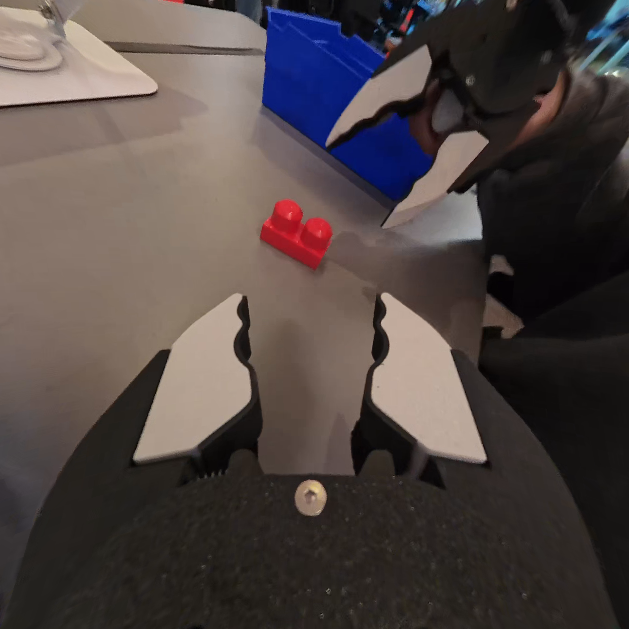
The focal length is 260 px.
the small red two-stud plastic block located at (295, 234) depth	251 mm
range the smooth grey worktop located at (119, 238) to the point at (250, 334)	125 mm
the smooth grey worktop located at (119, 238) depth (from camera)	203 mm
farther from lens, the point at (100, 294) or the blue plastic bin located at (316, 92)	the blue plastic bin located at (316, 92)
